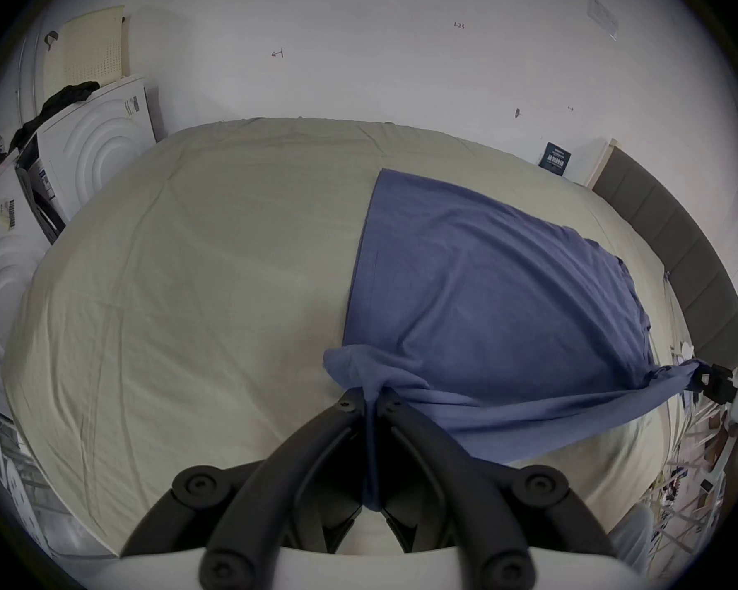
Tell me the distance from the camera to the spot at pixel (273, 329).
203 millimeters
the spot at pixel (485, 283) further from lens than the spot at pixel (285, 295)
Yes
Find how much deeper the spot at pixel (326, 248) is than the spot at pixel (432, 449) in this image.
207 millimeters
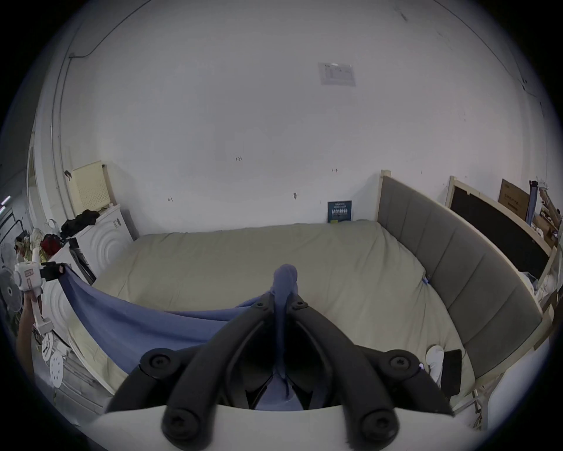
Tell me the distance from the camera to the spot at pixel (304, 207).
1156 millimeters
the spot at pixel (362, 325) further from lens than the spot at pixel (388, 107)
No
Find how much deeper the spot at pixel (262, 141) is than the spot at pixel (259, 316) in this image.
879 millimeters
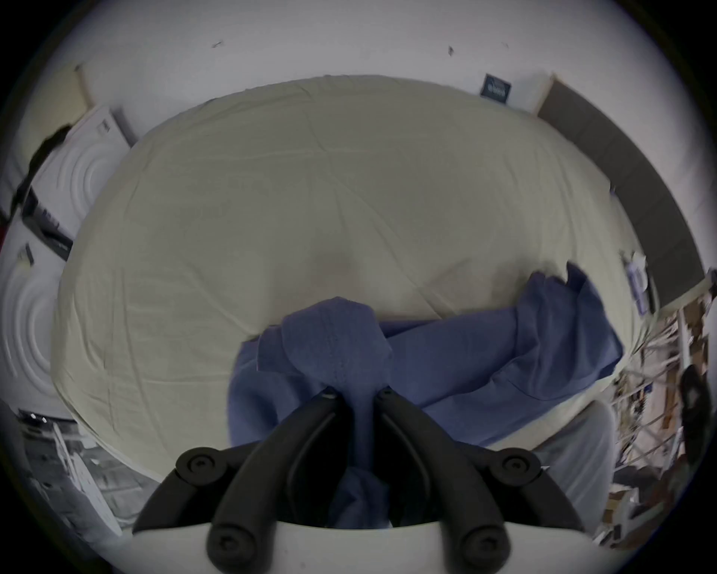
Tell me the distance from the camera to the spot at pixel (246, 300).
182 millimeters
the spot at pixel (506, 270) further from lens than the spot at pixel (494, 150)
No
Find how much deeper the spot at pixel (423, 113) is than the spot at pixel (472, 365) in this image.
169 millimeters
